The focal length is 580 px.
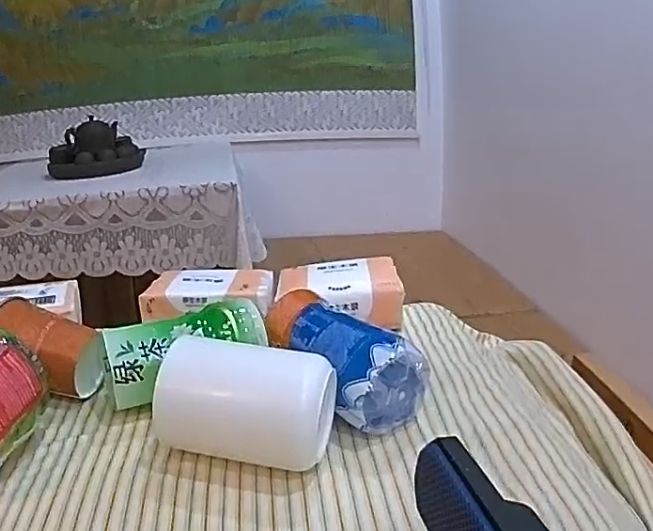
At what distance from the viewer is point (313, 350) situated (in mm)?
396

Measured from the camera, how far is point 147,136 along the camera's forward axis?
174.6cm

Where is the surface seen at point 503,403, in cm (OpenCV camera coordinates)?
(13.8, 10.2, 42.0)

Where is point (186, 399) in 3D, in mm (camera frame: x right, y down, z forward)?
(-79, 78, 320)

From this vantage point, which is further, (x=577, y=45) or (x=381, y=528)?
(x=577, y=45)

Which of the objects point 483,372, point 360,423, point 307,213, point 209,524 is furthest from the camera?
point 307,213

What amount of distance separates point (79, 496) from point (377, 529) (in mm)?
176

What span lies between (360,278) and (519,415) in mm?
189

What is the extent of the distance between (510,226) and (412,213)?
522 millimetres

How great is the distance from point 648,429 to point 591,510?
157 millimetres

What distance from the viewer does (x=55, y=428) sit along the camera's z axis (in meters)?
0.37

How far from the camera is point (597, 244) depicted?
113.5 centimetres

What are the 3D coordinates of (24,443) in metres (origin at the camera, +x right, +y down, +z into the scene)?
(-0.204, 0.125, 0.347)

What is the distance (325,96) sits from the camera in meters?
1.82

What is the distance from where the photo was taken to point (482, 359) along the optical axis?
1.616 feet

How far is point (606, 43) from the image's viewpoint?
3.286 feet

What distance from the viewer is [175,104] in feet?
5.68

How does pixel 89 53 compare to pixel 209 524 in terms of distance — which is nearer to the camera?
pixel 209 524

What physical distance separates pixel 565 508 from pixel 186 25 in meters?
1.72

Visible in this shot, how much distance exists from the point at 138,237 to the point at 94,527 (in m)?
0.92

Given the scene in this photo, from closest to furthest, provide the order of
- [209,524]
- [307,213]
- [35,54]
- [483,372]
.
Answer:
[209,524]
[483,372]
[35,54]
[307,213]

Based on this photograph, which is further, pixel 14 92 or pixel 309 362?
pixel 14 92

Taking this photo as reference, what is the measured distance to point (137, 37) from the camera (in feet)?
5.37
